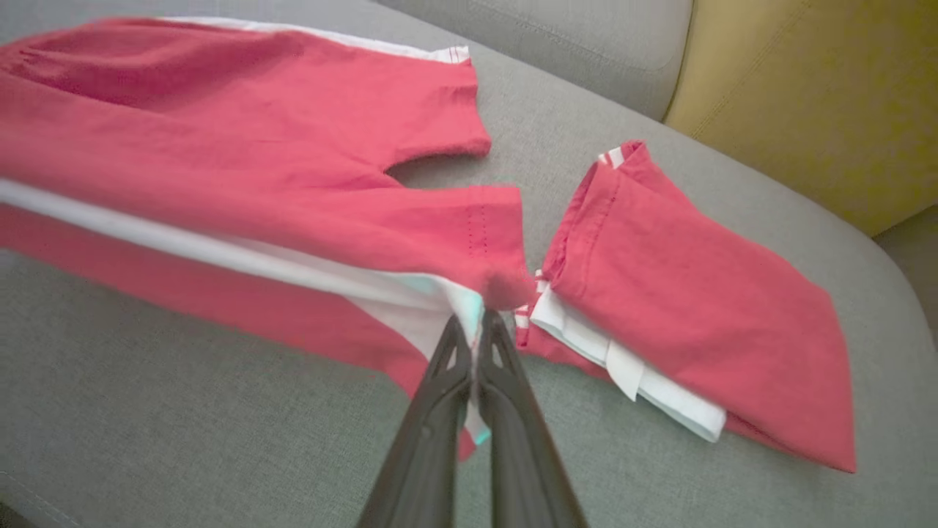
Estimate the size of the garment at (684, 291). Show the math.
Real size ≈ 21.9 cm
Opposite edges: (572, 201), (852, 427)
Size in the image = √((852 − 572)² + (427 − 201)²) = 360 px
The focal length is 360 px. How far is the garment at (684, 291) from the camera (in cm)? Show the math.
Depth = focal length × real size / size in the image = 360 × 21.9 / 360 = 21.9 cm
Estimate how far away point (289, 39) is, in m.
0.276
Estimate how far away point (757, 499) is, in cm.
20.5
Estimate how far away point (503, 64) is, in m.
0.354
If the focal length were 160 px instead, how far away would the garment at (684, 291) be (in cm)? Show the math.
Depth = focal length × real size / size in the image = 160 × 21.9 / 360 = 9.7 cm
